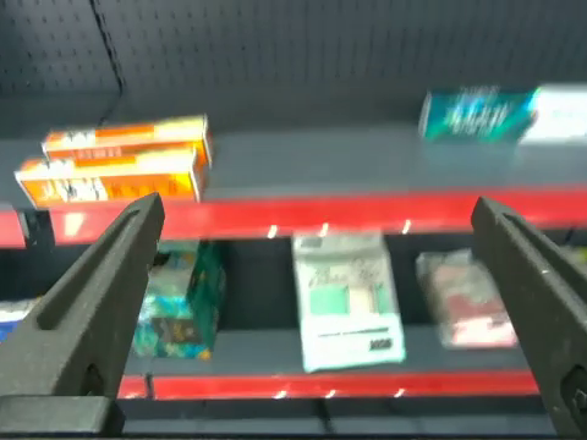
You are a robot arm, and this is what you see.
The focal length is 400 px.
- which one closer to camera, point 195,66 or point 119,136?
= point 119,136
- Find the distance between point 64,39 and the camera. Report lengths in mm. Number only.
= 650
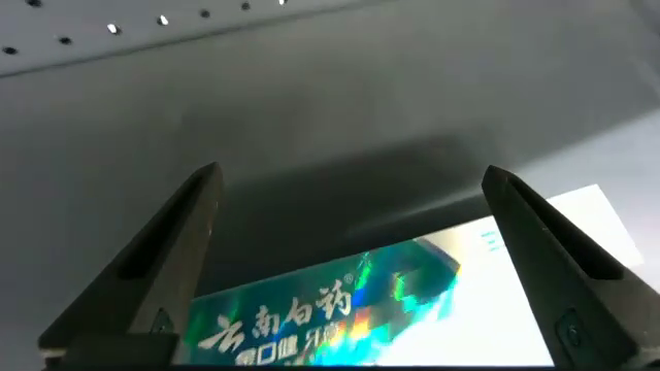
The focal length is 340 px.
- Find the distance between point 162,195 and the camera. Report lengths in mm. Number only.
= 182
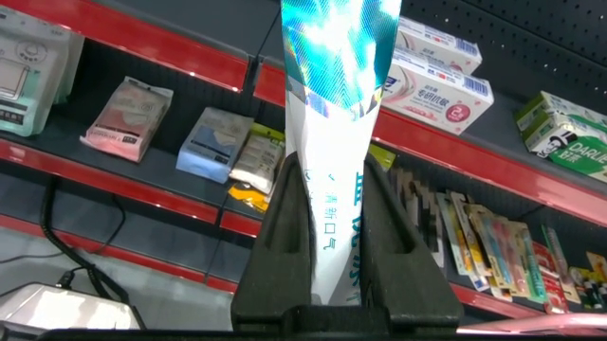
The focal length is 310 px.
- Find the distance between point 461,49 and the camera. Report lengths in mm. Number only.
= 414
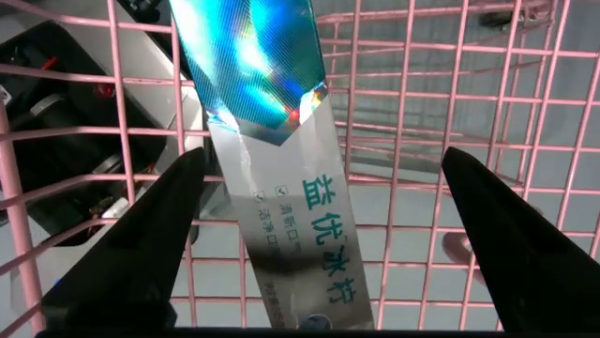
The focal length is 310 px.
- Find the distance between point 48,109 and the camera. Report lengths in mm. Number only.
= 567
